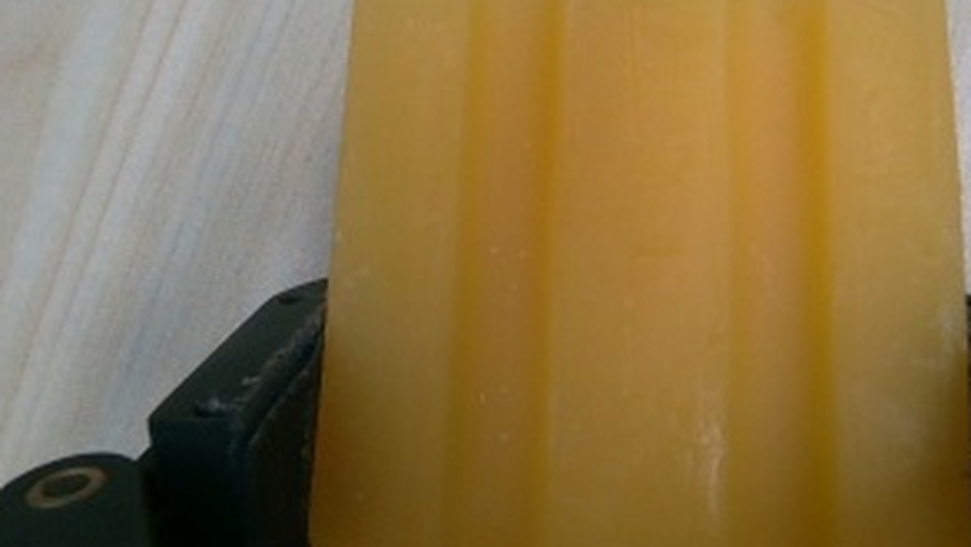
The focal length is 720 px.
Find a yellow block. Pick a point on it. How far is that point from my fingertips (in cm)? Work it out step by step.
Where the fingertips would meet: pixel (622, 316), depth ≈ 11.2 cm
Yellow block: pixel (647, 432), depth ≈ 6.9 cm
Forward = object depth - fingertip depth = 6.9 - 11.2 = -4.3 cm
Right of the fingertips ≈ -0.2 cm
Down from the fingertips ≈ 0.9 cm
Total distance = √(forward² + right² + down²) = √((-4.3)² + (-0.2)² + 0.9²) = 4.4 cm
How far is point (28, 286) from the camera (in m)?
0.115
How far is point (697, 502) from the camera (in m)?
0.069
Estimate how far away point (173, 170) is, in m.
0.116
